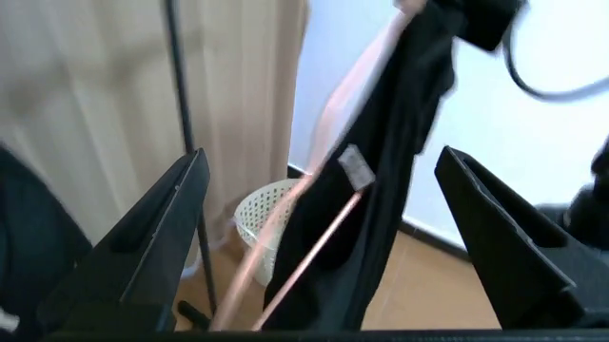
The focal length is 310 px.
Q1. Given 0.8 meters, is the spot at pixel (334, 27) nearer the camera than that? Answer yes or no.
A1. No

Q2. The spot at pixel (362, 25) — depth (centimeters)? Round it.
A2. 117 centimeters

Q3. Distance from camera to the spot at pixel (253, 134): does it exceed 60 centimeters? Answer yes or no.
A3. Yes

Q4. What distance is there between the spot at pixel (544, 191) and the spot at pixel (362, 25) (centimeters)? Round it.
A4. 99 centimeters

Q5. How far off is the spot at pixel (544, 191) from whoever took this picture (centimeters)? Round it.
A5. 123 centimeters

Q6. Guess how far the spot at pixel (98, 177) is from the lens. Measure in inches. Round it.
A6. 29 inches

